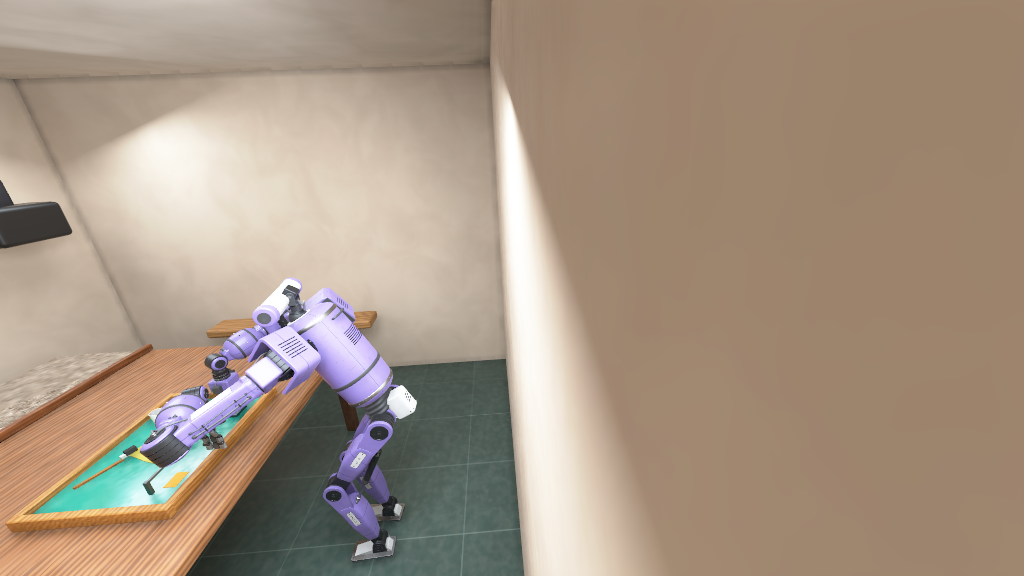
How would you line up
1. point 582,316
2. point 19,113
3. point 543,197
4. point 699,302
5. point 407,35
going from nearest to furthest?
point 699,302 < point 582,316 < point 543,197 < point 407,35 < point 19,113

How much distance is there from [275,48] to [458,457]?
8.675 feet

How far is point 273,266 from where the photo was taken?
2982mm

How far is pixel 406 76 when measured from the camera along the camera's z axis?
8.337 feet

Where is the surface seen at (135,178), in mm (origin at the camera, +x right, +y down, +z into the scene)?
(-2804, -816, 2674)

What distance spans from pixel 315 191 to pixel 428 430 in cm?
201.6

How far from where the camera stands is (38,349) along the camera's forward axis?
8.058 feet

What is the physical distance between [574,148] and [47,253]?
405.9 cm

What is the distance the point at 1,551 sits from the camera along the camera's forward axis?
3.925ft

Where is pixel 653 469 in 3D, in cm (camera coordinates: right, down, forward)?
(4.8, 6.2, 12.3)

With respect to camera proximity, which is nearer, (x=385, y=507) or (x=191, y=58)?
(x=385, y=507)

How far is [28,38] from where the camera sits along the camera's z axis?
1648mm

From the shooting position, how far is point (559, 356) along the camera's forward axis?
0.30 metres

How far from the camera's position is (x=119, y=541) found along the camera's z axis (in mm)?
1212

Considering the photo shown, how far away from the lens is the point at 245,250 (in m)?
2.92

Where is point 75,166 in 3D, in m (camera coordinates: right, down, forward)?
(-3.186, -0.887, 2.620)

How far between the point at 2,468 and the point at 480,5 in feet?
9.21

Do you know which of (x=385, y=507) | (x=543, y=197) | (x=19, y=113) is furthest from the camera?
(x=19, y=113)

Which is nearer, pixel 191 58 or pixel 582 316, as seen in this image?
pixel 582 316

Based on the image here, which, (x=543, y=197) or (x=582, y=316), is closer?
(x=582, y=316)

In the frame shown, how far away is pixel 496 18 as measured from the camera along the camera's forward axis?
1106 mm

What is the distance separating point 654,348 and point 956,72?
0.292 feet

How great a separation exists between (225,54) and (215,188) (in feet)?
3.59
